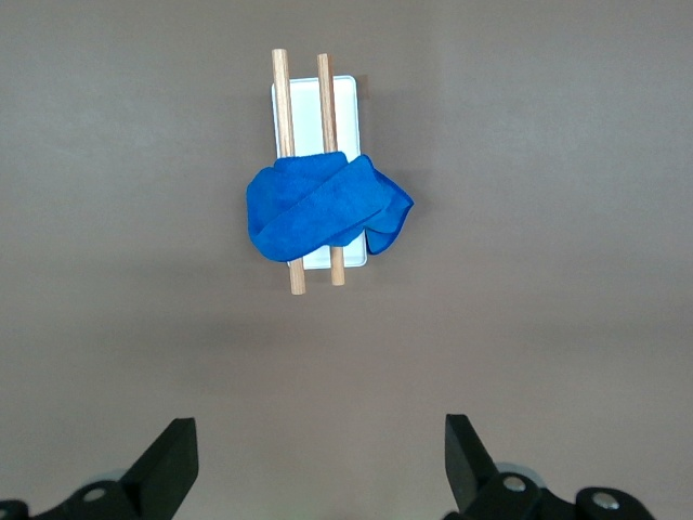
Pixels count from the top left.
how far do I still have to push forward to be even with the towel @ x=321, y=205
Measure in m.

Roughly 0.259 m.

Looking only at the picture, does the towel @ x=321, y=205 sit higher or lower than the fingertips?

Higher.

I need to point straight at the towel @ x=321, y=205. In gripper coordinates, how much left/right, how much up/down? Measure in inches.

0.7 in left and 3.9 in up.

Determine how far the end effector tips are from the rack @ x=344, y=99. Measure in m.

Roughly 0.448 m.

